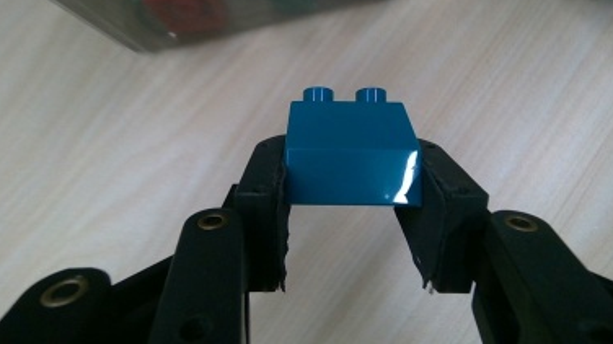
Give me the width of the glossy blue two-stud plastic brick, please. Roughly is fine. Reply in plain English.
Best guess: 32 mm.

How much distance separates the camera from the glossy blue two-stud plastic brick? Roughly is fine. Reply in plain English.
It's 86 mm away.

